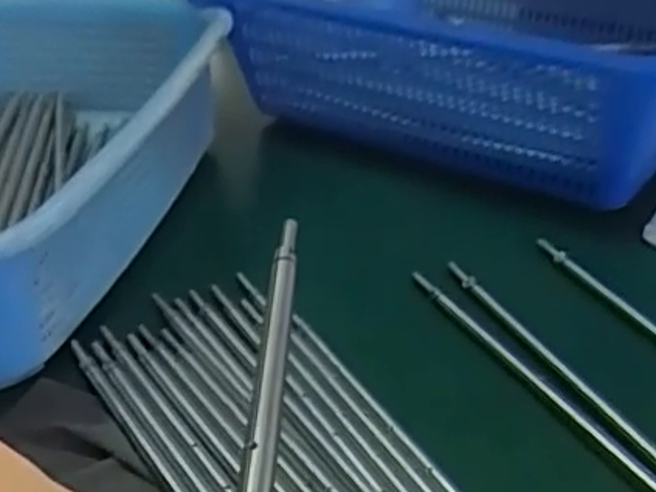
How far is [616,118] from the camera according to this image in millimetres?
497

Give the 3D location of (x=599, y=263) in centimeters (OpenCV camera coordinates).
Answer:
(14.7, 0.9, 48.6)

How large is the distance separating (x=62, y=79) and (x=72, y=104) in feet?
0.066

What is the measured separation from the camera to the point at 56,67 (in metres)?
0.620

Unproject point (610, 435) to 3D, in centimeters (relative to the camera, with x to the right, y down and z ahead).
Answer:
(11.6, 7.8, 36.5)

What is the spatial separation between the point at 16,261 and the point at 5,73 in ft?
0.948

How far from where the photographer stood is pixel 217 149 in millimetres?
654

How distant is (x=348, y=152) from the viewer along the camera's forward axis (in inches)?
24.13

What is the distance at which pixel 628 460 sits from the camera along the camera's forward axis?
35.2 centimetres

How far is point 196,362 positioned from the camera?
42.8 cm

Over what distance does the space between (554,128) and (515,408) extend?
18.5 cm

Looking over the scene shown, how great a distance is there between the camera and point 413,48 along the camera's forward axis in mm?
552

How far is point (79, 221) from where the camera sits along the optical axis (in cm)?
41.6

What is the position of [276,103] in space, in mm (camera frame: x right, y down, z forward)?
(-35, -99, 645)

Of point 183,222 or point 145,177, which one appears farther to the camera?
point 183,222

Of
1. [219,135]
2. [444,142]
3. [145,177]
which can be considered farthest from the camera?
[219,135]

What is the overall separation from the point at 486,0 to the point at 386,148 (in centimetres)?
21.5

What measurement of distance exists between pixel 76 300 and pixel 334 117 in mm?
248

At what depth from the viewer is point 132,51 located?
0.612 metres

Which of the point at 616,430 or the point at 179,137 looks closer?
the point at 616,430

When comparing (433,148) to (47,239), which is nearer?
(47,239)

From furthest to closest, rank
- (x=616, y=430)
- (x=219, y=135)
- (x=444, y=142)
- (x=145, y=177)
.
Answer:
1. (x=219, y=135)
2. (x=444, y=142)
3. (x=145, y=177)
4. (x=616, y=430)

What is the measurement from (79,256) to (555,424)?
23.1 centimetres
